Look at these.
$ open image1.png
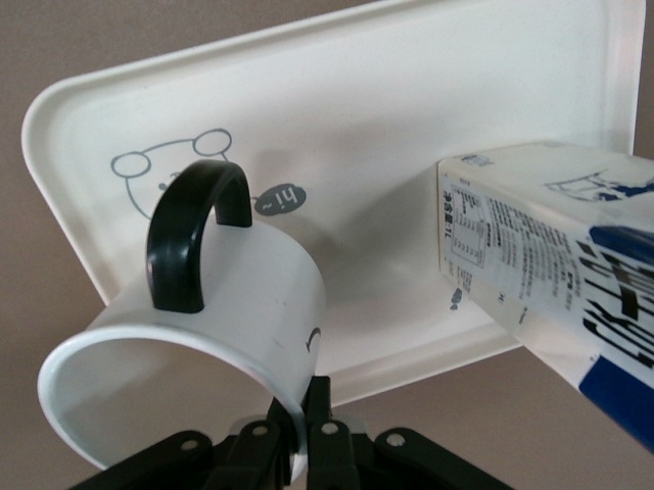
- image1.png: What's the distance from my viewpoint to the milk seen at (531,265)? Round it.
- Around 17cm.
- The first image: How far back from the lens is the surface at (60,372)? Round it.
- Around 13cm.
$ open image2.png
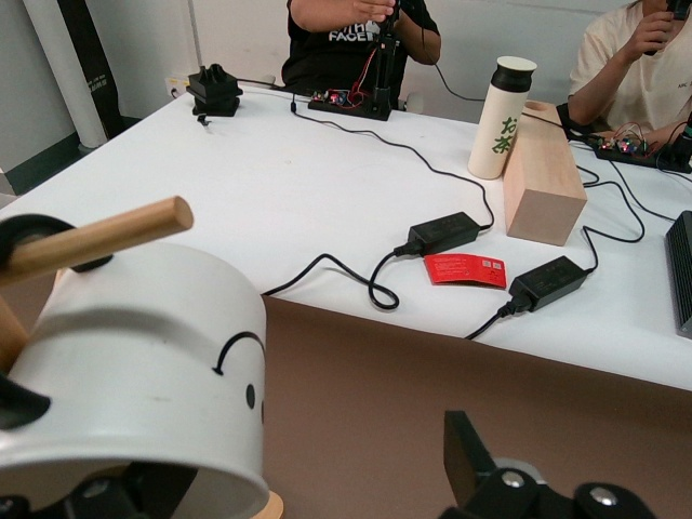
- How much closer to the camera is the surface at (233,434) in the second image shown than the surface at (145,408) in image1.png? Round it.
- 4cm.
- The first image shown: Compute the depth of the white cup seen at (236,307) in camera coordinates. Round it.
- Around 12cm.
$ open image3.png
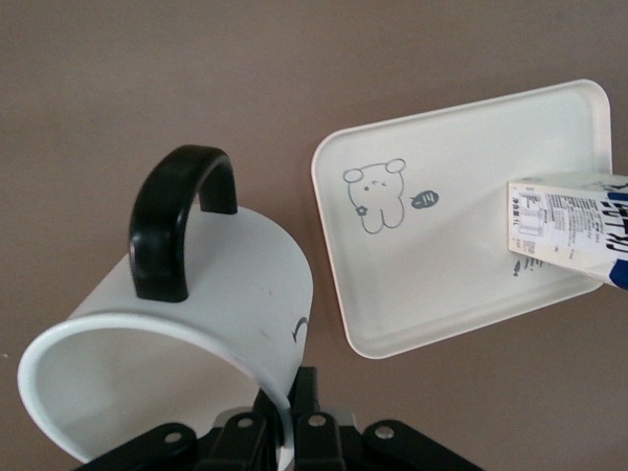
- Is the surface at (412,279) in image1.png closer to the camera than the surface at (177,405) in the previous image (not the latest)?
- No.
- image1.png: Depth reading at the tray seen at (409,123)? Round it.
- Around 21cm.
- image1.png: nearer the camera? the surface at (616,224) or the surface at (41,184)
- The surface at (616,224).
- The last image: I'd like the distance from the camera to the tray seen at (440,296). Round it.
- Around 40cm.
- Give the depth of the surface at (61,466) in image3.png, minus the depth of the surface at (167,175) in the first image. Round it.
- 16cm.
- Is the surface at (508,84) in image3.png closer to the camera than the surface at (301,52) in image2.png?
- Yes.
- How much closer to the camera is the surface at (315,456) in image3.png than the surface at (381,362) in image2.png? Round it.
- 38cm.
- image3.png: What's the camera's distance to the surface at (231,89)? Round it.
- Around 33cm.
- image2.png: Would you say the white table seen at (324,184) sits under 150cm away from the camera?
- Yes.
